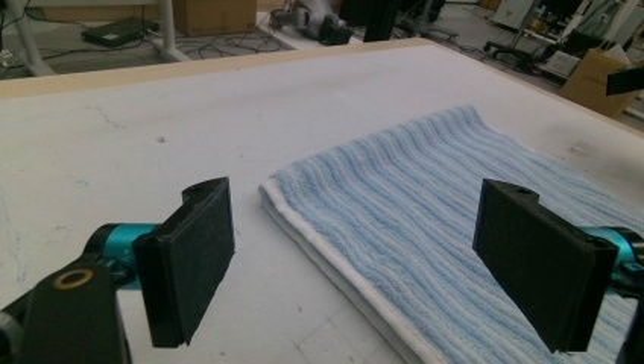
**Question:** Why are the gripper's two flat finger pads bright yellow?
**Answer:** The gripper's flat finger pads are actually black, not yellow.

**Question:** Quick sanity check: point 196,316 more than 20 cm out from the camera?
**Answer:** Nope.

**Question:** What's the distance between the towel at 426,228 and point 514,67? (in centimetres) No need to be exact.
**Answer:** Around 344 cm.

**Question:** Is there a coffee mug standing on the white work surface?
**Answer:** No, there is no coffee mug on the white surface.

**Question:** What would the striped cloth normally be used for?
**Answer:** It looks like a towel, which is normally used for drying things.

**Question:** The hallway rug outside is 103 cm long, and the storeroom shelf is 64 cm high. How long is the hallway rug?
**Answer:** 103 cm

